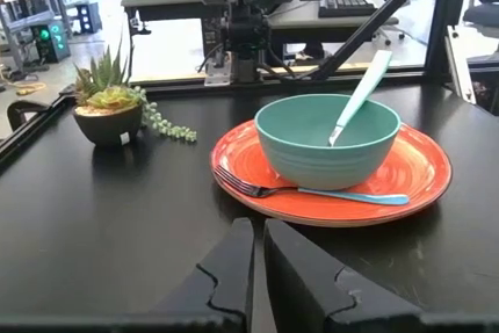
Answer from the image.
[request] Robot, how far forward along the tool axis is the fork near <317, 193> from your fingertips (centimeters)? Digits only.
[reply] 27.5
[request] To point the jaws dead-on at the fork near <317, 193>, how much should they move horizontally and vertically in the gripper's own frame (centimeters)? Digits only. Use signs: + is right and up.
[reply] [8.7, -10.3]
